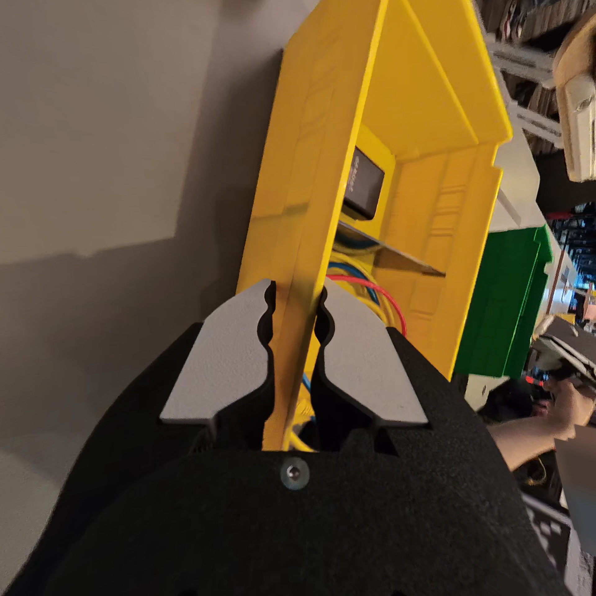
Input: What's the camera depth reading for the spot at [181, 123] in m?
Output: 0.155
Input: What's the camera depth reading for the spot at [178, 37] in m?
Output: 0.146
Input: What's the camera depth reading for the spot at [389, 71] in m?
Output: 0.189
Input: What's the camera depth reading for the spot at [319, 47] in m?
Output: 0.141
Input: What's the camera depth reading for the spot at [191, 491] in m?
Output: 0.047
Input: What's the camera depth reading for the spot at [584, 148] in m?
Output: 0.292
